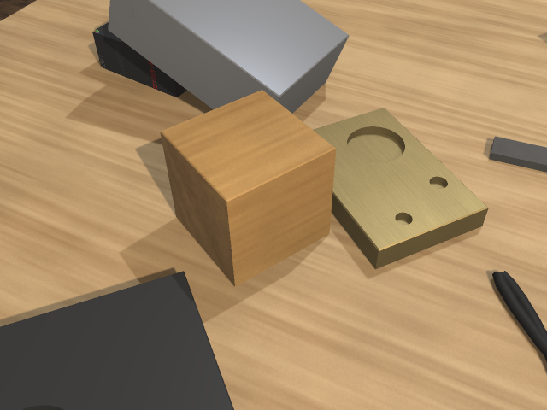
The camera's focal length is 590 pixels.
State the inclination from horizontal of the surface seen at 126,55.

90 degrees.

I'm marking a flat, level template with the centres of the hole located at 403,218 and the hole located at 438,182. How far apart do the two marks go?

3 centimeters.

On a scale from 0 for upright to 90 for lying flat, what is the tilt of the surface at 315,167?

0 degrees.

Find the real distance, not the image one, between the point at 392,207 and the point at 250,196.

7 centimeters.

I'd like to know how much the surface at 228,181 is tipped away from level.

0 degrees.

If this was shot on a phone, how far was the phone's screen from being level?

45 degrees.

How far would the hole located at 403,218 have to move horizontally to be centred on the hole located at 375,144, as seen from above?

5 centimeters.

